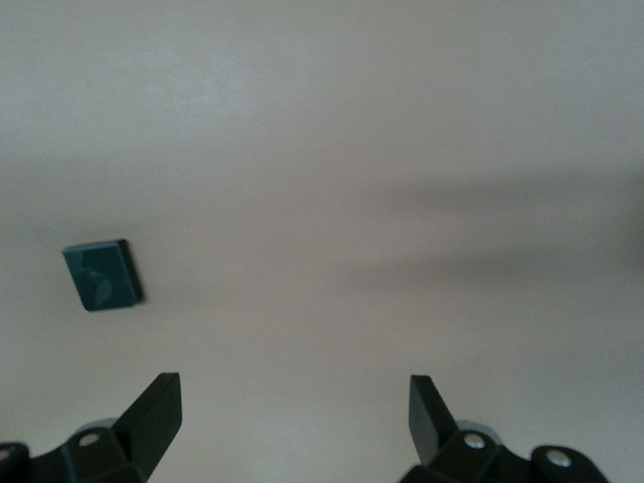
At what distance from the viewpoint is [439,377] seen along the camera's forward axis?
0.489m

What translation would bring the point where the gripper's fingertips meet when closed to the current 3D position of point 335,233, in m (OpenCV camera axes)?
(0.023, -0.070, 0.278)

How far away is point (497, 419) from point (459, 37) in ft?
1.497

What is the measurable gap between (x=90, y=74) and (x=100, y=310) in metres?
0.274

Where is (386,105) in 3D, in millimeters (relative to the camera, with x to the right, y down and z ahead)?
(64, -141, 396)

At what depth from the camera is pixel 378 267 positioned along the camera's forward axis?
0.450 metres

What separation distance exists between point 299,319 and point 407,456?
0.252m

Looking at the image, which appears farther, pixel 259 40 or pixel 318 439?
pixel 318 439

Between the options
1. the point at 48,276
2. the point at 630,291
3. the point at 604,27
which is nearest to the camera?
the point at 604,27

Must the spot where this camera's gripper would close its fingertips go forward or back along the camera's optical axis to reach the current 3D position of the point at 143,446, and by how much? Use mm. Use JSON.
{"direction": "back", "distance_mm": 45}

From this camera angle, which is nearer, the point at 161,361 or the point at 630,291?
the point at 630,291

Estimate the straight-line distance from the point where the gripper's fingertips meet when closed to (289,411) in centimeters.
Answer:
39.8

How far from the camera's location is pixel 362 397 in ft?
1.665

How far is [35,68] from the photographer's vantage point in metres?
0.412

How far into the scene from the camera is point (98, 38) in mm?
398

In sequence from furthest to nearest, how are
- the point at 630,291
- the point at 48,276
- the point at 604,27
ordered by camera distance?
the point at 48,276
the point at 630,291
the point at 604,27

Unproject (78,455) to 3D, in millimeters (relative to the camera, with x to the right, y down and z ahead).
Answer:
(-63, 55, 100)

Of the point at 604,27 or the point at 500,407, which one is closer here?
the point at 604,27

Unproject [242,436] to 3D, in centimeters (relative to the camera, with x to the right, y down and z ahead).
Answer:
(-11.6, 27.1, 54.3)

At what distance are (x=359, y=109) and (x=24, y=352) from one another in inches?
21.43

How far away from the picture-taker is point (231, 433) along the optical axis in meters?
0.542

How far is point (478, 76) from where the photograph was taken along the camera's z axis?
38.2 centimetres

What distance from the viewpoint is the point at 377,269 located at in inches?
17.77

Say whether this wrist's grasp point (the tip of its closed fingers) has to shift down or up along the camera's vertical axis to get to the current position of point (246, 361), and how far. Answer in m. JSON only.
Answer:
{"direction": "down", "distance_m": 0.094}

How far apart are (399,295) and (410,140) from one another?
0.580 ft

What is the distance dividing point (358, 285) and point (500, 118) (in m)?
0.234

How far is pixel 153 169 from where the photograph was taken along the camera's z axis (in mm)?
435
